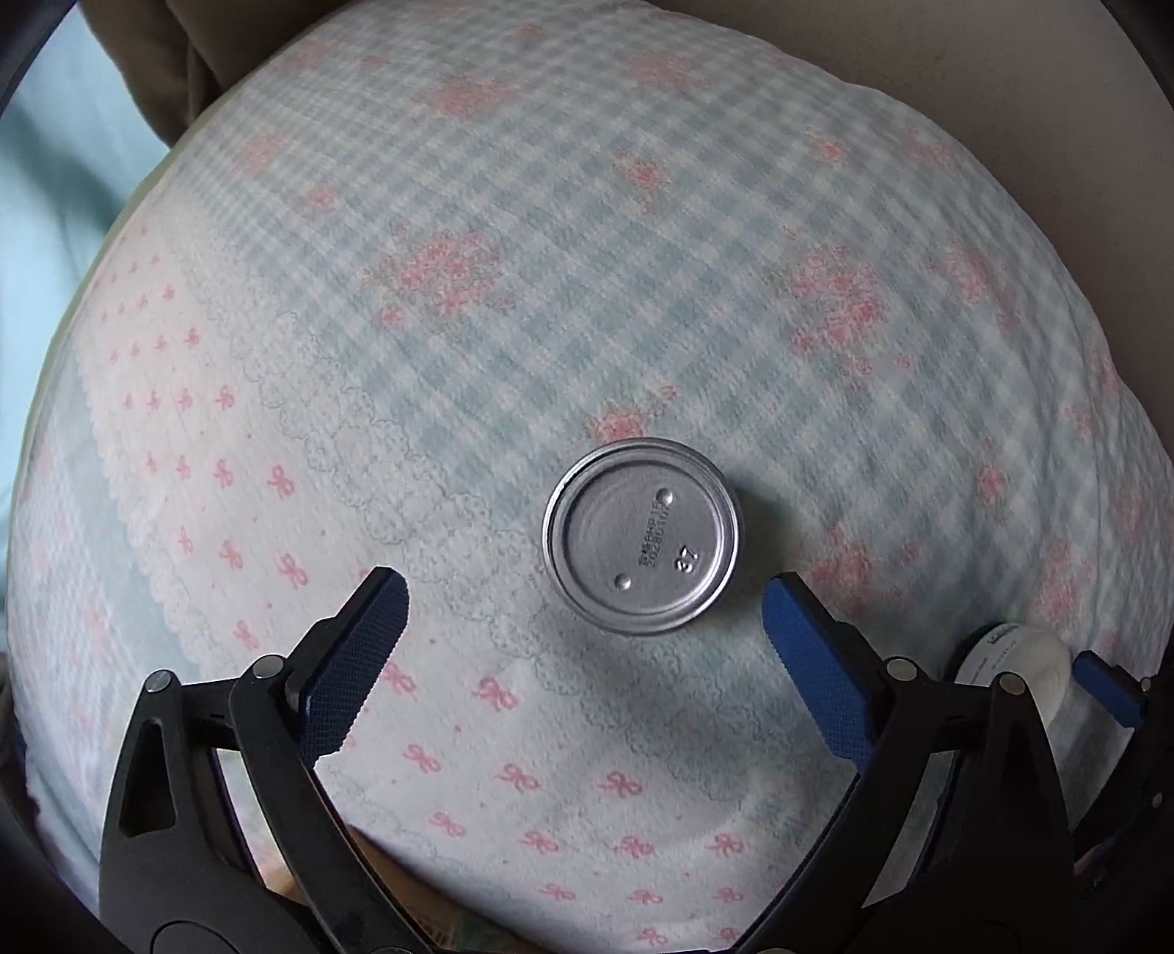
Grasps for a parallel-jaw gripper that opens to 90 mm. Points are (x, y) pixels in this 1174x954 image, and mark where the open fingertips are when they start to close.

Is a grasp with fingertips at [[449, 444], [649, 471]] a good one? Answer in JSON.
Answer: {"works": false, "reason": "finger_hits_object"}

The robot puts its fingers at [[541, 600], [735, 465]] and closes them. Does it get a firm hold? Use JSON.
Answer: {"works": true}

